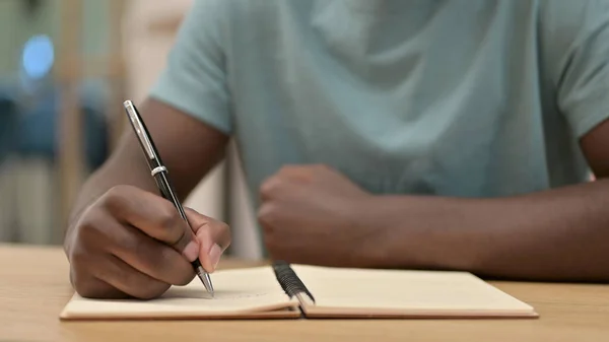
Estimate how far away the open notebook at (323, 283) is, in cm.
68.9
